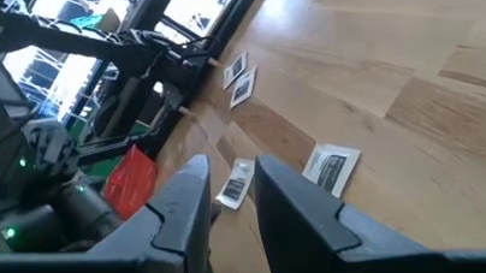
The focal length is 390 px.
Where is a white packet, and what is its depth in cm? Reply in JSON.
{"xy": [231, 197], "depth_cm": 43.0}
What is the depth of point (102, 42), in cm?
65.4
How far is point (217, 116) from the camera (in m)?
0.593
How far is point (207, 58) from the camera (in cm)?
72.4
